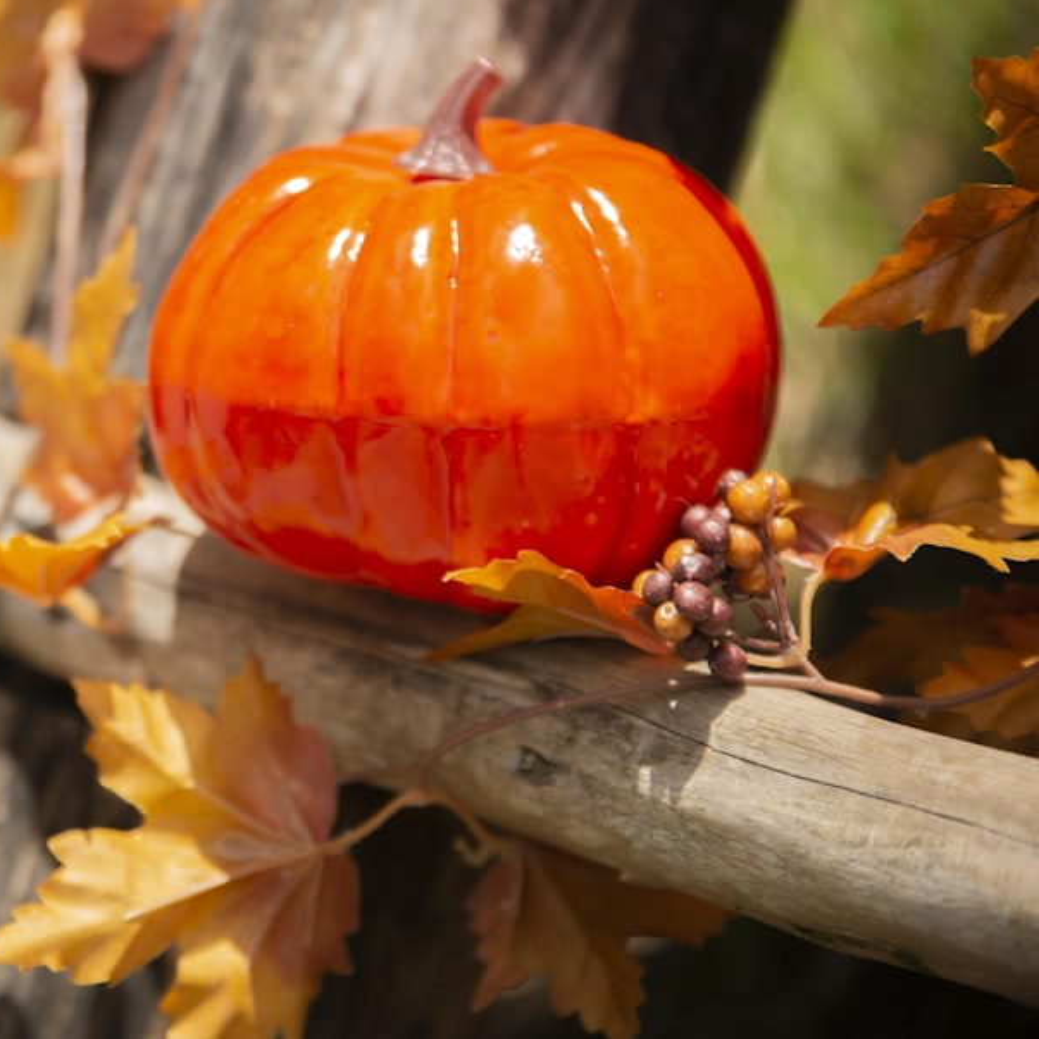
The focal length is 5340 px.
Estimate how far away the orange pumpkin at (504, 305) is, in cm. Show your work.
Edges: (147, 349), (781, 349)
Actual size ≈ 14.9 cm
Apparent size = 781 − 147 = 634 px
Distance = focal length × actual size ÷ apparent size = 5340 × 14.9 ÷ 634 = 125.5 cm
